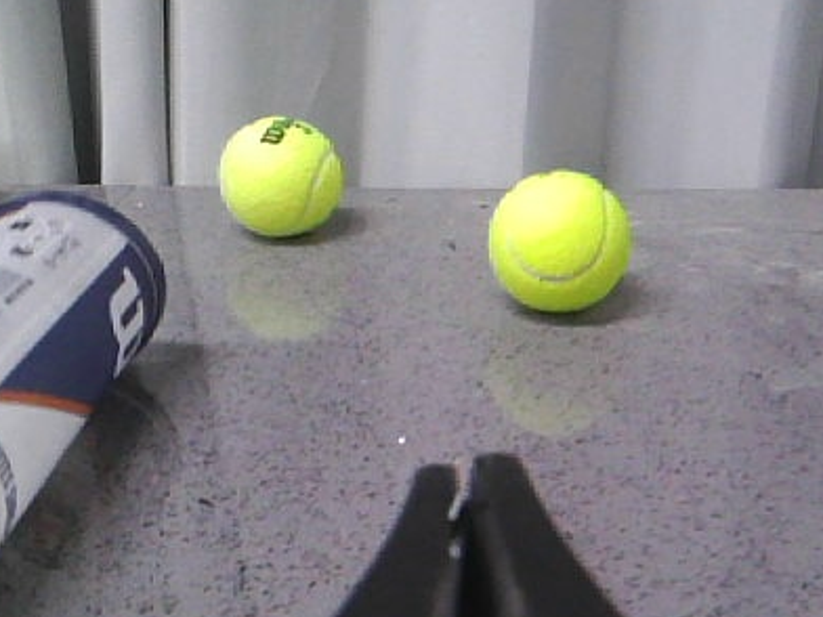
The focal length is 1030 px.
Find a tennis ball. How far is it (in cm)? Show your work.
Pixel: (559, 242)
Edge pixels: (559, 171), (559, 311)
Apparent span = 311 - 171 = 140 px
Real span: about 6.4 cm
Distance from the camera = focal length * real span / apparent span = 1030 * 6.4 / 140 = 47.1 cm
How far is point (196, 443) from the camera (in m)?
0.376
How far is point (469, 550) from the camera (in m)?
0.093
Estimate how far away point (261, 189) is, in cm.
55.2
